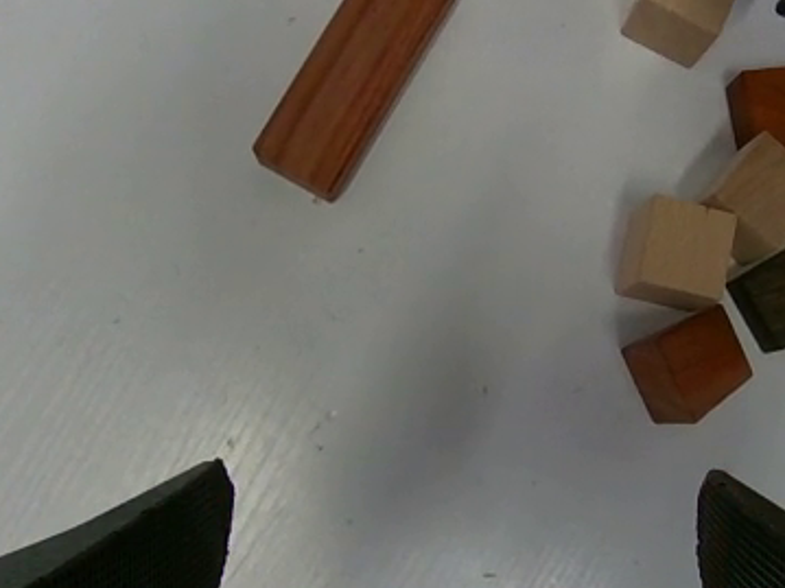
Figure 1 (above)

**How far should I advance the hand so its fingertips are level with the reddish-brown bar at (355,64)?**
about 7.1 in

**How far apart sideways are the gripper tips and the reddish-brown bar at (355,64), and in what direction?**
1.7 in left

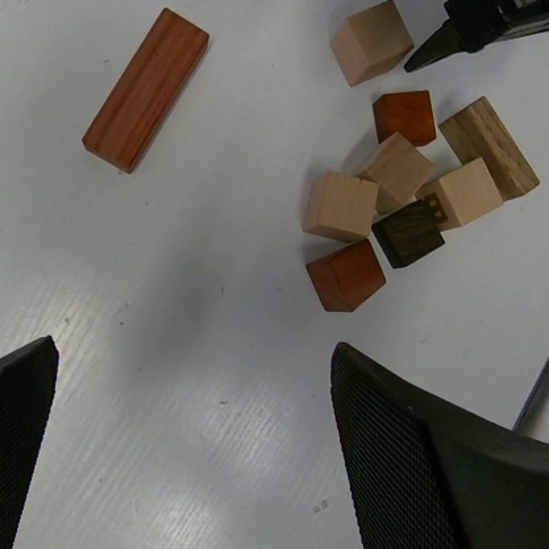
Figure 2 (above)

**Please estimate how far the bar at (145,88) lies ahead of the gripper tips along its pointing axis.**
about 7.1 in

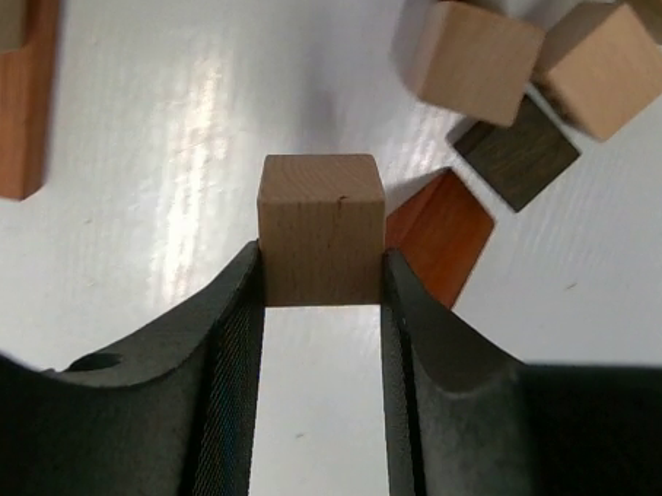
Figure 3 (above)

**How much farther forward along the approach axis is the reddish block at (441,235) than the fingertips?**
about 1.1 in

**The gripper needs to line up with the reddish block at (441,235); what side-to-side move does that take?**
1.4 in right

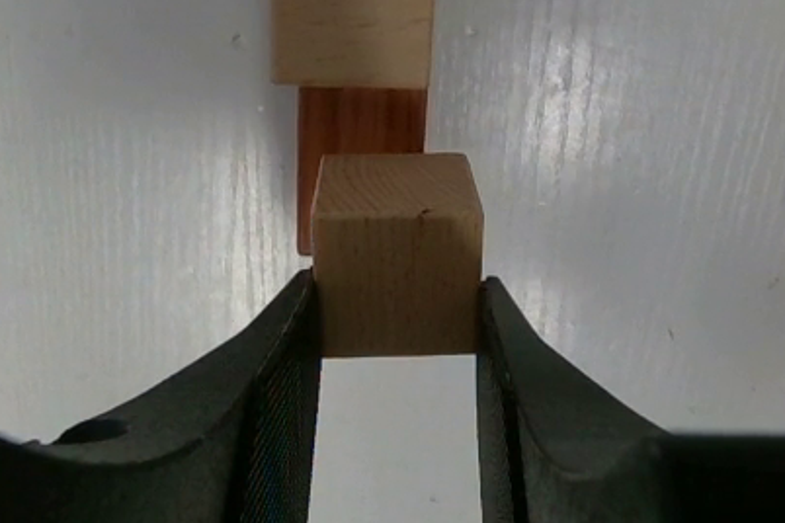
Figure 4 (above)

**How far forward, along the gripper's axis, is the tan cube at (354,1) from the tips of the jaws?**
about 1.3 in

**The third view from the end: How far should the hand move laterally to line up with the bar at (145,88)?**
1.3 in left

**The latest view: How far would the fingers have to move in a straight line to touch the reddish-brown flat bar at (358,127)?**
about 1.8 in

